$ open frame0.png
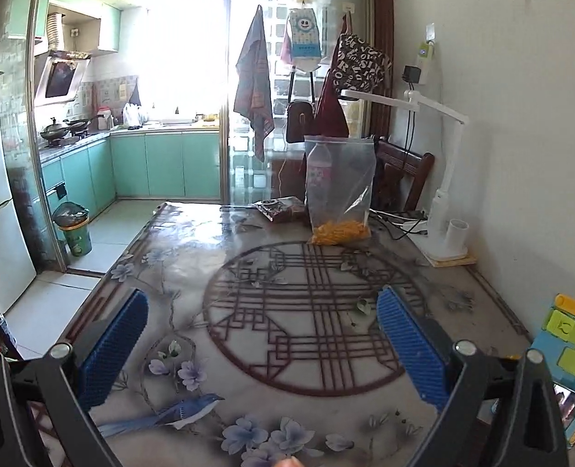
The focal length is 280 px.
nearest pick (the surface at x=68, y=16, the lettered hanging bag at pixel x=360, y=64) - the lettered hanging bag at pixel x=360, y=64
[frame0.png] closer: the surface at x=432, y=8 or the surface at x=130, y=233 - the surface at x=432, y=8
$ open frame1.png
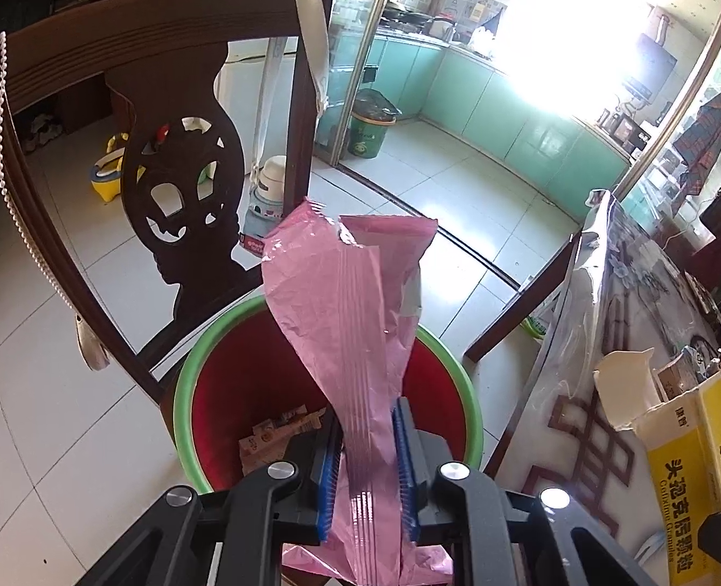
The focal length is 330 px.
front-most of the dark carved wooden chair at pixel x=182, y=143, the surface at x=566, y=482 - the surface at x=566, y=482
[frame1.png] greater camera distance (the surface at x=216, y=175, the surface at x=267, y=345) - the surface at x=216, y=175
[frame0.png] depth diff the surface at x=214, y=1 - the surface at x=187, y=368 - 187.9 cm
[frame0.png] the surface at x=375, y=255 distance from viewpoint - 66.9 cm
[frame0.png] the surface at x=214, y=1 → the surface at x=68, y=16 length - 160.2 cm
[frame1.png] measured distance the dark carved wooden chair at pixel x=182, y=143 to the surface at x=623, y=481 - 53.0 cm
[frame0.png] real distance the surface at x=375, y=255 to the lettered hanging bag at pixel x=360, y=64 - 77.2 cm
